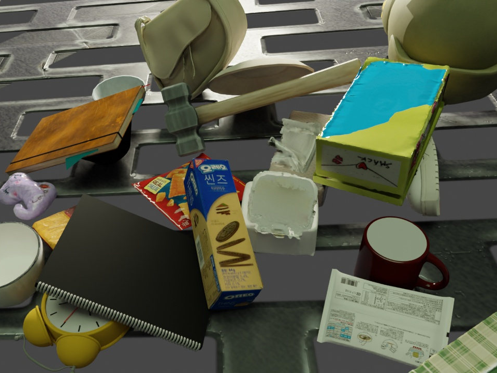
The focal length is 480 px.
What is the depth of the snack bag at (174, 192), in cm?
73.5
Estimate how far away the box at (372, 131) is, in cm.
65.0
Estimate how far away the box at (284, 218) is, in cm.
64.3
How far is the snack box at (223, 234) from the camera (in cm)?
63.3
